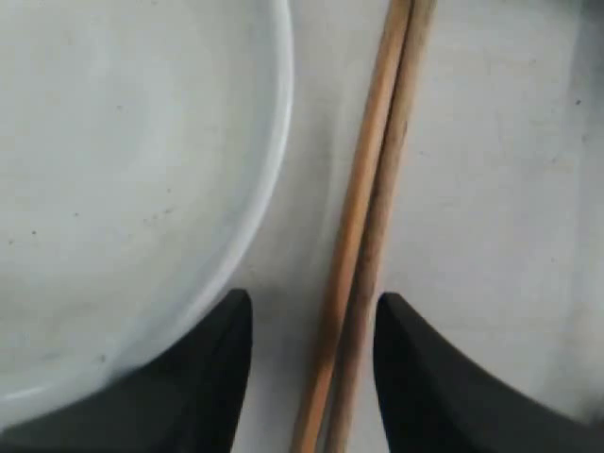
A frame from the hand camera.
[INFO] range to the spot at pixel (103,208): 13.1cm
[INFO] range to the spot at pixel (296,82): 13.5cm
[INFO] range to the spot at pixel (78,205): 13.1cm
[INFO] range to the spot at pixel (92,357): 13.2cm
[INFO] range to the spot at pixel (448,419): 6.5cm
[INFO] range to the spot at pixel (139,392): 6.9cm
